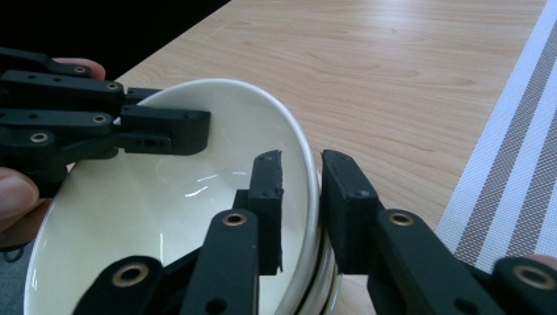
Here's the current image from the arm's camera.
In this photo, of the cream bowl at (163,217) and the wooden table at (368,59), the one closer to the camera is the cream bowl.
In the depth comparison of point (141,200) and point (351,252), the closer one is point (351,252).
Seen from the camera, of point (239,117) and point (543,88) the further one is point (543,88).
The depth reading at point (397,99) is 0.272 m.
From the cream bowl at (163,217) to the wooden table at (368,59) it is 0.275 m.
